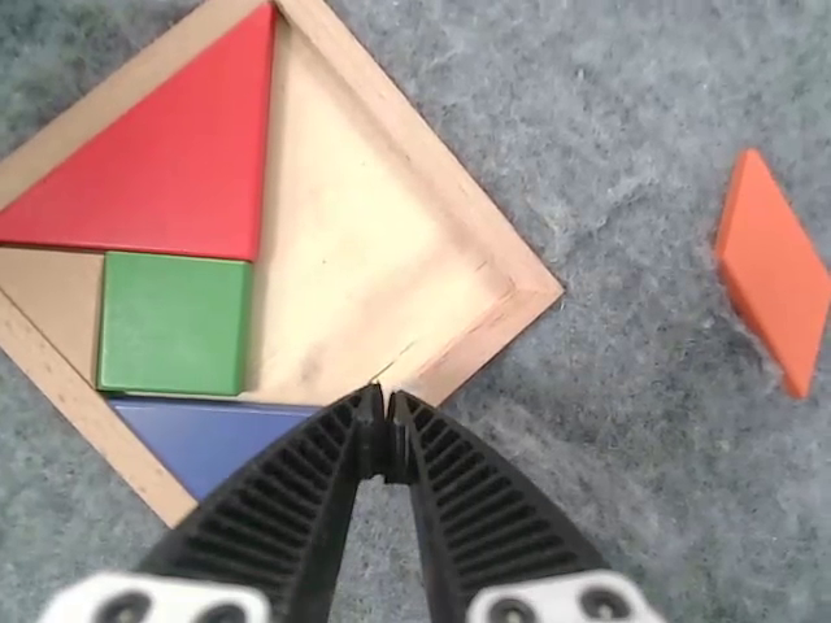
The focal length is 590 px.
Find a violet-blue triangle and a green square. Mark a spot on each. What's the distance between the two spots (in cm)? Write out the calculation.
Violet-blue triangle: at (214, 435), depth ≈ 15.9 cm
Green square: at (175, 323), depth ≈ 15.6 cm
Gap across the image ≈ 3.2 cm
Depth gap = 15.9 - 15.6 = 0.3 cm
Straight-line distance = sqrt(gap across the image^2 + depth gap^2) = sqrt(3.2^2 + 0.3^2) = 3.2 cm
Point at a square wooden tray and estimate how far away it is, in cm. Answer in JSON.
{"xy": [430, 157], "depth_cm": 16.9}
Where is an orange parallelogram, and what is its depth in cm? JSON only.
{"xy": [775, 284], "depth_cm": 17.5}
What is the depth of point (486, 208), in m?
0.169
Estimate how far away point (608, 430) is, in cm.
17.6
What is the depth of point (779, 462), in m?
0.181
